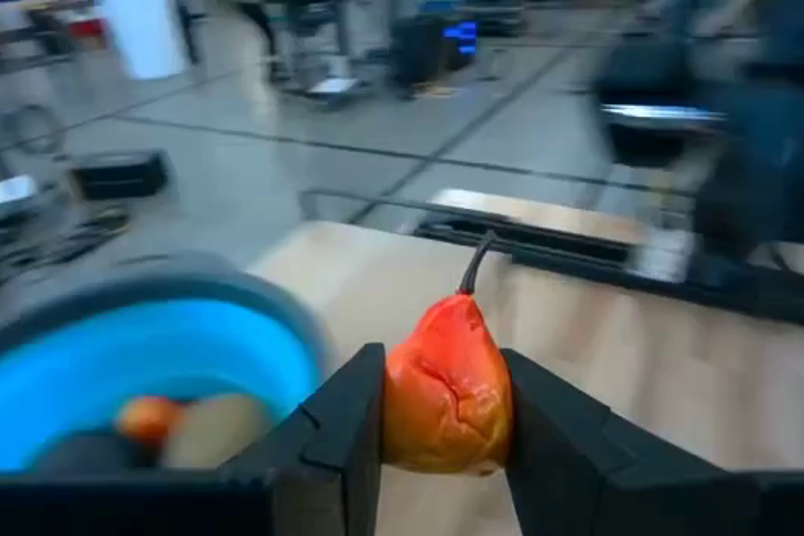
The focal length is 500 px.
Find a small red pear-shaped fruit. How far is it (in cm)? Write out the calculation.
Position in the image: (449, 383)
Edge pixels: (386, 356), (503, 356)
Apparent size = 503 - 386 = 117 px
Real size ≈ 2.3 cm
Depth = focal length · real size / apparent size = 500 · 2.3 / 117 = 9.8 cm
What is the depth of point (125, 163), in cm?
291.3
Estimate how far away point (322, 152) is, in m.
3.369
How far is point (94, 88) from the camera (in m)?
5.090
